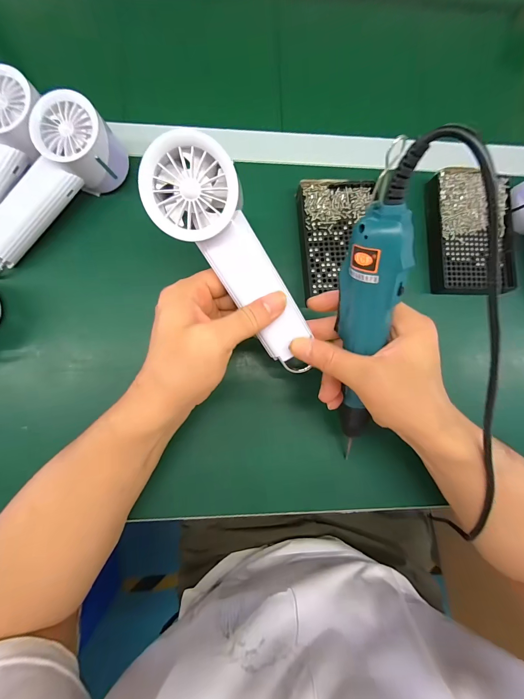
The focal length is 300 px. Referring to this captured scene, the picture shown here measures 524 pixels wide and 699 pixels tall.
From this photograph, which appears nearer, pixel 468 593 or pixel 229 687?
pixel 229 687

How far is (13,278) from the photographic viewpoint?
32.0 centimetres

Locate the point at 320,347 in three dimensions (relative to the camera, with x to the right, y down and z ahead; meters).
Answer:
(0.045, -0.001, 0.233)

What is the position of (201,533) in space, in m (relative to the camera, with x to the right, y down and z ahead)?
(-0.088, 0.270, 0.443)

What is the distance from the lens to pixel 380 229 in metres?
0.185

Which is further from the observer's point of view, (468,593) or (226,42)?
(226,42)

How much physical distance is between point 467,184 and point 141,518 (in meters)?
0.503

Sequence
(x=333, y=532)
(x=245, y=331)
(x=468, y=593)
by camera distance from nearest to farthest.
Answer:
1. (x=245, y=331)
2. (x=333, y=532)
3. (x=468, y=593)

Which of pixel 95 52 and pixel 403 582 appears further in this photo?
pixel 95 52

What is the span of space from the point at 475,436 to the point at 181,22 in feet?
4.413

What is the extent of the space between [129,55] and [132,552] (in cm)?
158.0

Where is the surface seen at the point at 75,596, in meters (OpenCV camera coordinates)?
(-0.158, 0.209, 0.255)

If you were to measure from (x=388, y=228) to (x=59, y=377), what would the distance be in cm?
33.5

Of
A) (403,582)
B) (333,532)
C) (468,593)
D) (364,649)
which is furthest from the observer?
(468,593)

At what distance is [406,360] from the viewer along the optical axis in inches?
8.29

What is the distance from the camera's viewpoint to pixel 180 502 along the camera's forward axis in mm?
317

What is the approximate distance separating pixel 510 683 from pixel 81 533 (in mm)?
345

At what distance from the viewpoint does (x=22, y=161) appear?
0.300m

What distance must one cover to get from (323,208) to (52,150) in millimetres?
270

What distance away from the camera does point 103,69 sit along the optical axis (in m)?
0.931

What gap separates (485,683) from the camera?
235mm

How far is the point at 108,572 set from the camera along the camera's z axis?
35.64 inches

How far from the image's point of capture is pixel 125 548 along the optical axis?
3.181ft
